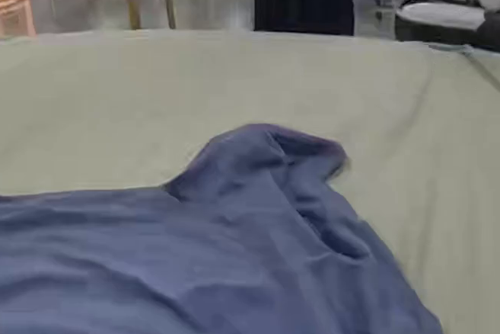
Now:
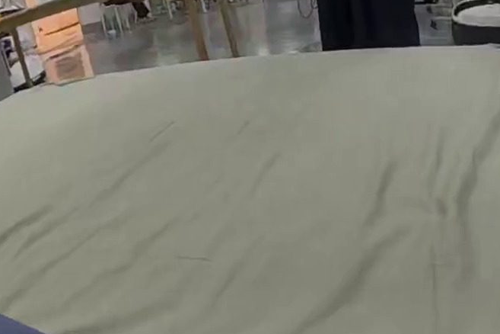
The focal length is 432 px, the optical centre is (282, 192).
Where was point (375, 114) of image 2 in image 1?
[280, 102]
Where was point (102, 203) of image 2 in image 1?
out of view
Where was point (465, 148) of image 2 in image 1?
[365, 148]
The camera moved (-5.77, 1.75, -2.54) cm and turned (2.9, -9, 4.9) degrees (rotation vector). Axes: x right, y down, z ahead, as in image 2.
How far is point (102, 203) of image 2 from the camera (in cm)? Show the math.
In image 1: out of view, so can't triangulate
Depth by eye ~ 51.0 cm
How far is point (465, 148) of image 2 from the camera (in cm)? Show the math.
In image 1: (365, 148)
Lens distortion: too large to triangulate
Depth by eye ~ 51.1 cm
